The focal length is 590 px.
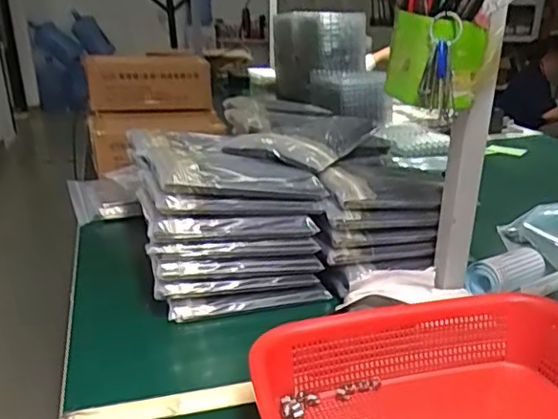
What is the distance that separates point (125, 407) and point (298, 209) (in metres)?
0.30

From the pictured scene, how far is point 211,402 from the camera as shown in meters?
0.52

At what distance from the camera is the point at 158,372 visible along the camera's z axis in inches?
26.73

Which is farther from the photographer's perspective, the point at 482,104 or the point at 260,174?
the point at 260,174

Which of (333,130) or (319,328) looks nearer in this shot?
(319,328)

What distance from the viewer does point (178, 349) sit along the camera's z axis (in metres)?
0.68

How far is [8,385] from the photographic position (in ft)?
7.02

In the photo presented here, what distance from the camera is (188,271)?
66.9 centimetres

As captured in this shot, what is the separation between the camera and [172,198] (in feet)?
2.15

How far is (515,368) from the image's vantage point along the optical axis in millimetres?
524

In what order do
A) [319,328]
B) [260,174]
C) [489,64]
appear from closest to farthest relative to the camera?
[319,328], [489,64], [260,174]

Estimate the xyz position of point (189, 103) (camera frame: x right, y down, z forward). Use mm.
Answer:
(-221, -254, 1576)

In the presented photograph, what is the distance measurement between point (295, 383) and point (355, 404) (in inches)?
2.28

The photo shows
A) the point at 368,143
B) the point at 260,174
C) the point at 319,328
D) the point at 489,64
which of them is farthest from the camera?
the point at 368,143

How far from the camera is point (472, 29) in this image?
1.950 ft

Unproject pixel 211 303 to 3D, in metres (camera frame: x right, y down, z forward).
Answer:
(-0.077, 0.112, 0.684)

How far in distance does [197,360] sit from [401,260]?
0.28 meters

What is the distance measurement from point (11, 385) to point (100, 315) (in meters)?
1.69

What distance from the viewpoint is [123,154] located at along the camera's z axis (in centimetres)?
127.3

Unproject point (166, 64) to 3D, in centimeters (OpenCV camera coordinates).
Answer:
(-25.7, -32.4, 147.3)

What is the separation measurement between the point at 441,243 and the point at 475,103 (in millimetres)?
184

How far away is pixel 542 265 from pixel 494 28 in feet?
1.04

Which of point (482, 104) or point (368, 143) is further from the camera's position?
point (368, 143)
